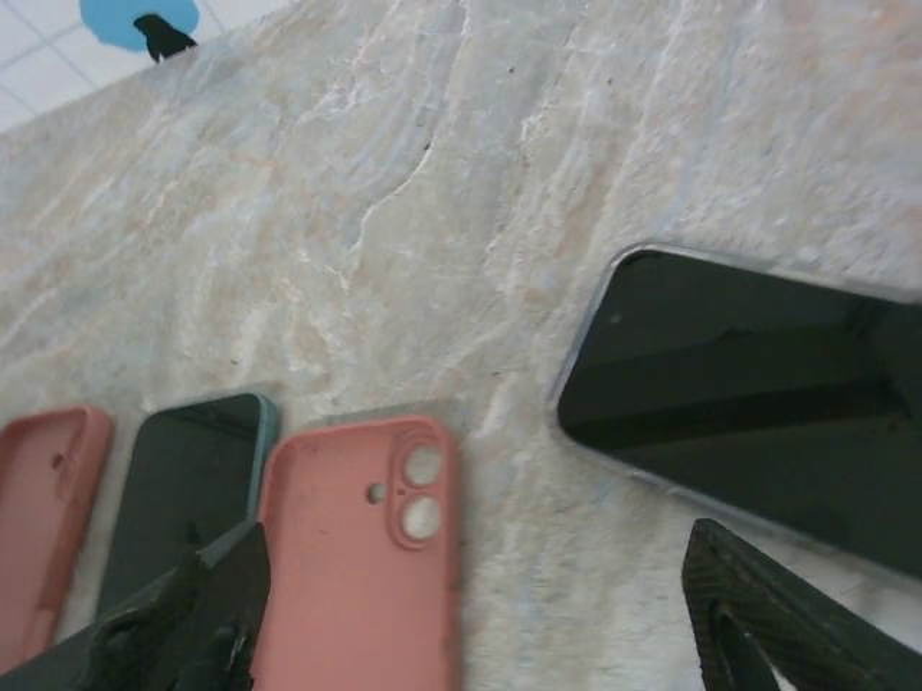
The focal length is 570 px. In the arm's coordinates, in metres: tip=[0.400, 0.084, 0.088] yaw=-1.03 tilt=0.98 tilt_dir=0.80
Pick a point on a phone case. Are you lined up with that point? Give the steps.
Phone case: at (52, 452)
Spot straight below the gripper: (578, 588)
Gap right in the image ≈ -0.245 m
Gap up in the image ≈ 0.063 m
Image right, in the arm's axes = (cos(yaw), sin(yaw)) = (cos(-1.03), sin(-1.03)) = (0.515, -0.857)
Image up, in the arm's axes = (-sin(yaw), cos(yaw)) = (0.857, 0.515)
Move = gap right × image right + gap up × image up = -0.245 × (0.515, -0.857) + 0.063 × (0.857, 0.515) = (-0.072, 0.242) m
Goal = tip + move = (0.400, 0.084) + (-0.072, 0.242) = (0.328, 0.326) m
Distance to move = √((-0.072)² + 0.242²) = 0.252 m
Lined up (within 0.02 m)? 0.252 ≥ 0.02, so no
